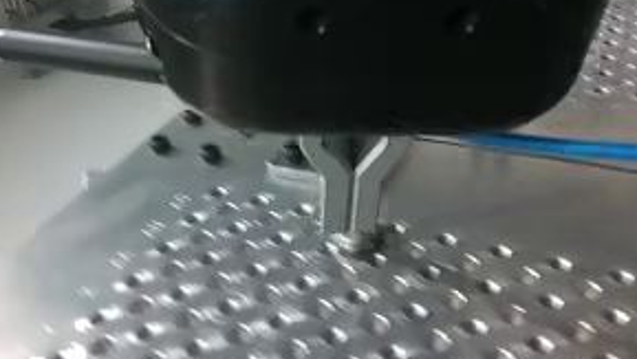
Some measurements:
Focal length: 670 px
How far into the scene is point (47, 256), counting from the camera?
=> 26.5 centimetres
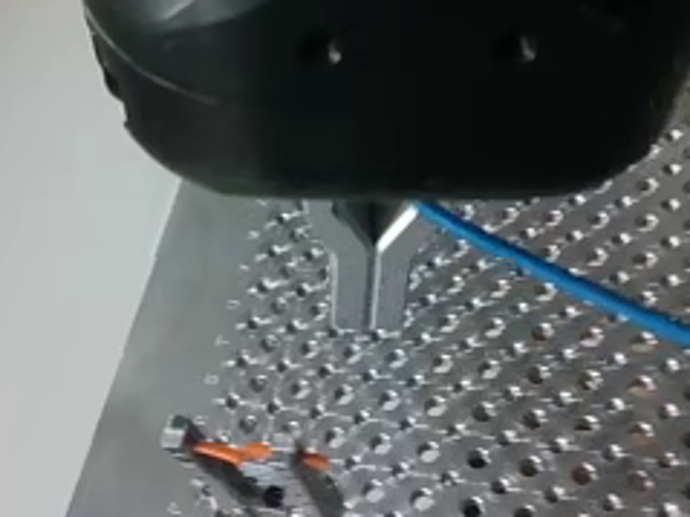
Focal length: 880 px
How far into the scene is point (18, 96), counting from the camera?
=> 158.6 centimetres
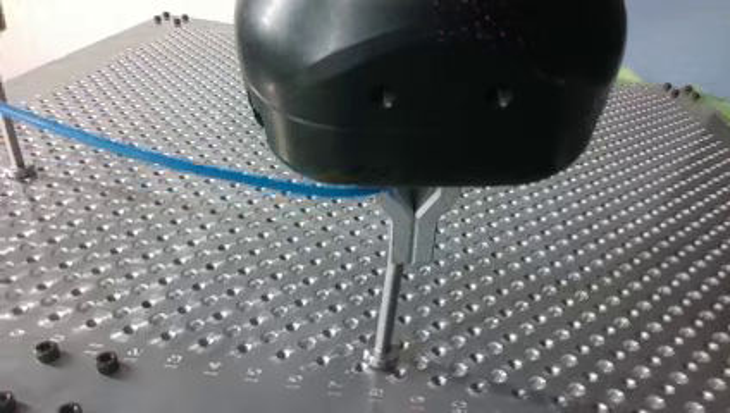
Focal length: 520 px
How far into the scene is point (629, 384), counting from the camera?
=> 27.5 centimetres
